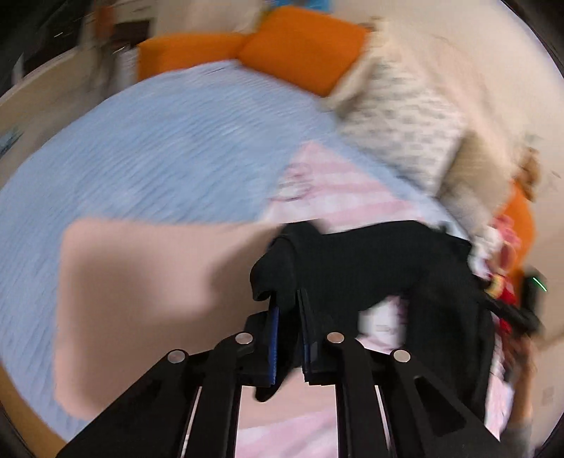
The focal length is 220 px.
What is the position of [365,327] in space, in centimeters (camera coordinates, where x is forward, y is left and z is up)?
(31.1, -12.9, -13.1)

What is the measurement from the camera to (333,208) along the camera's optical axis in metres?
0.404

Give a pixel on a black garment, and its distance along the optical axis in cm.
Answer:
(381, 260), 33.3 cm

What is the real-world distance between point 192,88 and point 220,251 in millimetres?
462

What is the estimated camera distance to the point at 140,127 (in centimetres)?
31.0

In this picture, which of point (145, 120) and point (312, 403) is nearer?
point (312, 403)

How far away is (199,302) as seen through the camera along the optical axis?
232mm

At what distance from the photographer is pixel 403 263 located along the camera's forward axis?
1.181 ft

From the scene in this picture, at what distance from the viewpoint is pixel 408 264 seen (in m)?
0.367

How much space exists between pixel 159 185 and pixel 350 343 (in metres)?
0.327

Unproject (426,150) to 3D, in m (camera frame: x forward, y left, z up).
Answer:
(0.541, -0.461, 0.306)

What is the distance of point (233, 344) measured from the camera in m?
0.072

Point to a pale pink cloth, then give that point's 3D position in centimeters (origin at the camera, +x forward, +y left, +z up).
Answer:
[140,299], at (20.3, 16.2, -6.2)

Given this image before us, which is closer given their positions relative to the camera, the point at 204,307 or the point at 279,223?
the point at 204,307

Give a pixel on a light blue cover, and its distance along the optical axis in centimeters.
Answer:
(158, 148), 31.1 centimeters

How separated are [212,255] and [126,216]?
0.460ft

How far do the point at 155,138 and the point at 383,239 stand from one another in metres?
0.459

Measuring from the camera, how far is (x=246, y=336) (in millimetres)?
77

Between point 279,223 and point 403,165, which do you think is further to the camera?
point 403,165

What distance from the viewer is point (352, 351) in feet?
0.221
